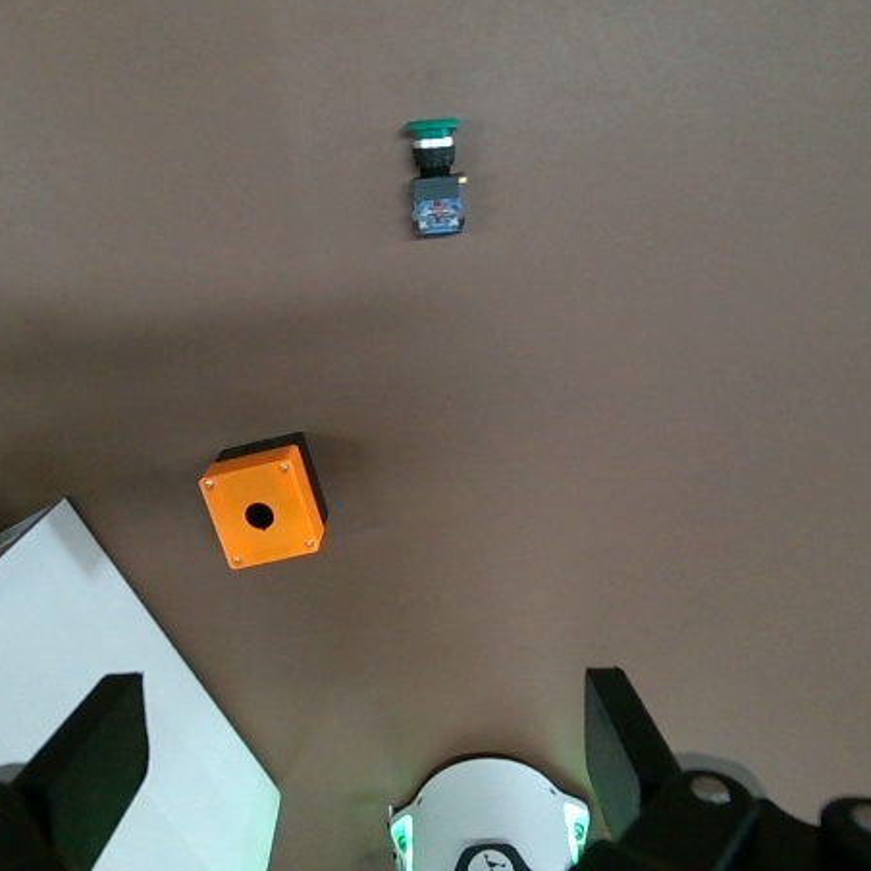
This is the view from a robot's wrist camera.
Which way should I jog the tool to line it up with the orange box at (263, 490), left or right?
Left.
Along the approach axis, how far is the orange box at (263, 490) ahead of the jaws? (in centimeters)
38.8 cm.
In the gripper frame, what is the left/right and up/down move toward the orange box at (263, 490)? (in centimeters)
Left 9.8 cm, then down 4.4 cm.
